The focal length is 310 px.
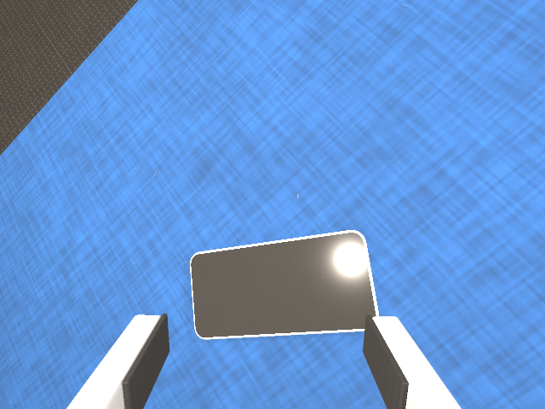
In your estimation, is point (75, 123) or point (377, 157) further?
point (75, 123)

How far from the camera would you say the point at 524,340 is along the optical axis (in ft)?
0.686

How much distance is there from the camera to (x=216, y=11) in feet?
1.074

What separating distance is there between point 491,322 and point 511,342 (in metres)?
0.016

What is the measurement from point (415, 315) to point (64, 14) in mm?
1765

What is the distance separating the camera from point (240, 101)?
0.303 m

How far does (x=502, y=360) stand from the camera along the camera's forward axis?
211mm

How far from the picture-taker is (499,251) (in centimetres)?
22.0

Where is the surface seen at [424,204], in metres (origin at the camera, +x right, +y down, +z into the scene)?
(0.117, 0.000, 0.240)

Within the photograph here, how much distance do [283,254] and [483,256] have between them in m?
0.147

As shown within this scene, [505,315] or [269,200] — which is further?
[269,200]

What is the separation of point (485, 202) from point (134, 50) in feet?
1.252

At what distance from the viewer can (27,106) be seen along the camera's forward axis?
1344 mm

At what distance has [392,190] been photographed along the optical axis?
0.248 metres

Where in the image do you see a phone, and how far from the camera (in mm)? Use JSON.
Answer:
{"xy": [283, 287], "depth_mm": 256}

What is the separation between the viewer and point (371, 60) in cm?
26.8

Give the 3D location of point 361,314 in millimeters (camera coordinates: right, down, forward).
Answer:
(67, 83, 235)
